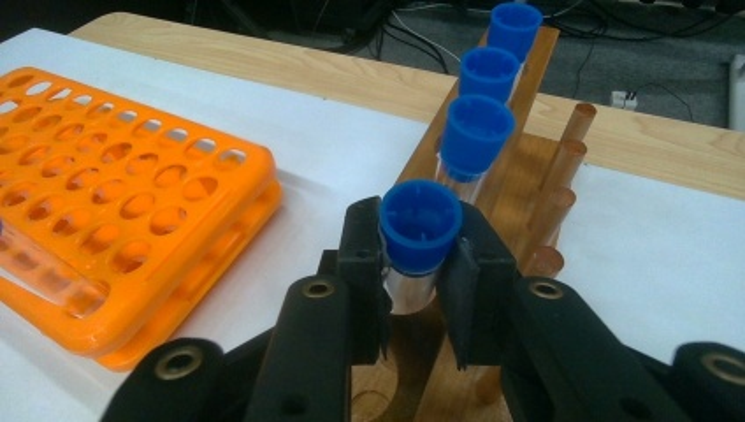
1. Identify whichever of the blue cap at (420, 206) and the orange rack lies farther from the camera.
The orange rack.
